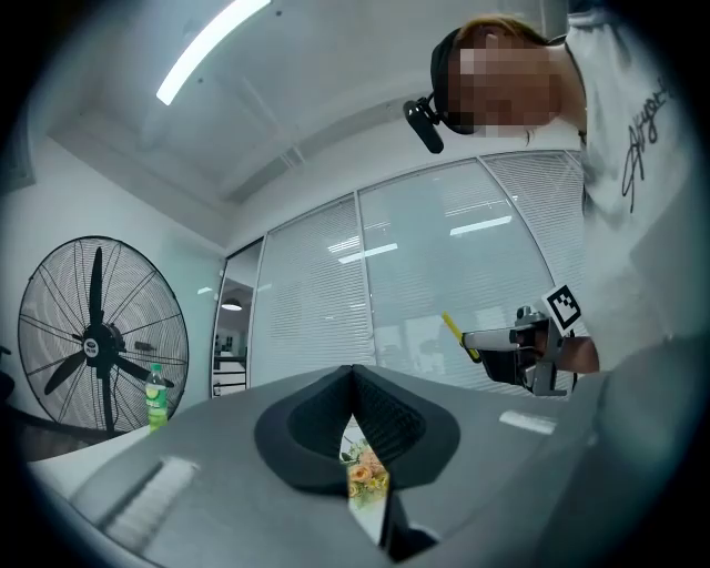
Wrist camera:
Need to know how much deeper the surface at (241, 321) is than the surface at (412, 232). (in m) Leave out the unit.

1.01

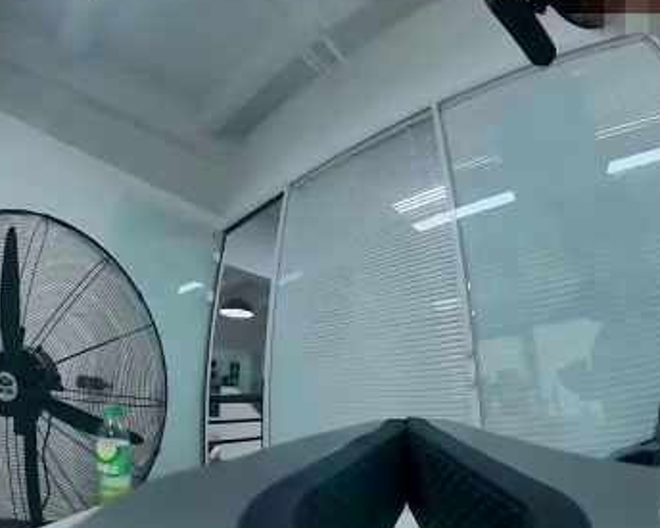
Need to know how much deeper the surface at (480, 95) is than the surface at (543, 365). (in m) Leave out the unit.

0.49

